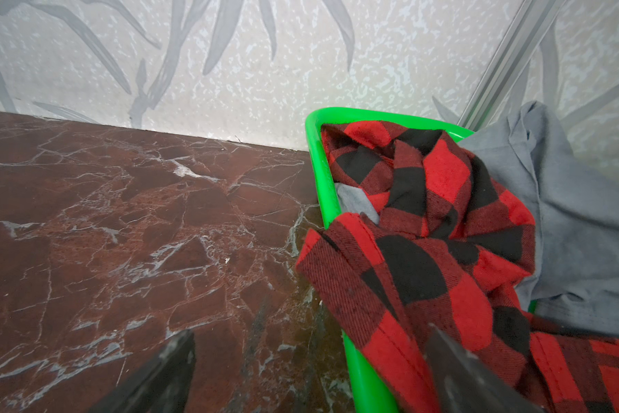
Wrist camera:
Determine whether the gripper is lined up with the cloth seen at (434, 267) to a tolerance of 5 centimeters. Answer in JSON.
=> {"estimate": false}
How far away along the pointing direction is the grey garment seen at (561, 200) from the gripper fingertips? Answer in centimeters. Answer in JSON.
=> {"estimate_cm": 13.8}
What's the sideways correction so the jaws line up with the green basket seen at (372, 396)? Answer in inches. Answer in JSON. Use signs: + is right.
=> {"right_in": 1.0}
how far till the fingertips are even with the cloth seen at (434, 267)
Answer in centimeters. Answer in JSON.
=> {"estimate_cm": 5.0}
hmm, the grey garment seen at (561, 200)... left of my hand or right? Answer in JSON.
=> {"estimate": "right"}
